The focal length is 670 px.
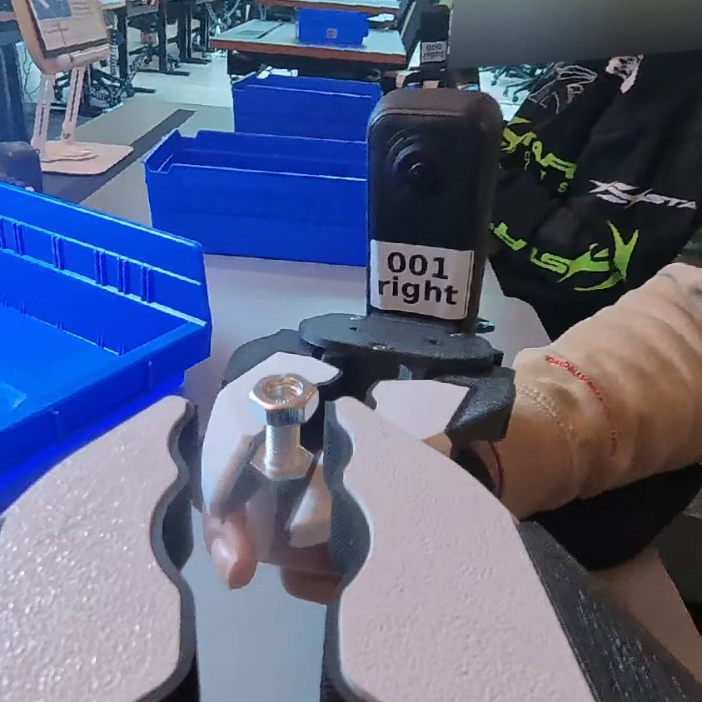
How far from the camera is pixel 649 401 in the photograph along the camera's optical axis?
0.382m

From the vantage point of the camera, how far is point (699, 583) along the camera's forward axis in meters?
0.478

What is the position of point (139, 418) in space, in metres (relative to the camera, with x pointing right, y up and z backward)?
(-0.038, -0.012, -0.113)

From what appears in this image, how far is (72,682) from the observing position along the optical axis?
63 mm

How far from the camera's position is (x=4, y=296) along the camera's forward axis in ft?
1.815

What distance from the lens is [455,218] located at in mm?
256

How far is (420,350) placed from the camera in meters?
0.239

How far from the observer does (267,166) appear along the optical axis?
97.9 centimetres

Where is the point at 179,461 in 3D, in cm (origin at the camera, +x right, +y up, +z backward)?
(-2.8, -1.8, -10.5)

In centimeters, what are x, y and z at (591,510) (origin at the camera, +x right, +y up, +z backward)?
(13.1, -9.2, -38.7)

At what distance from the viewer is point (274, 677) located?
0.275 meters

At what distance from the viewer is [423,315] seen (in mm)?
283

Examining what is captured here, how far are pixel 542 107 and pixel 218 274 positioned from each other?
0.537m
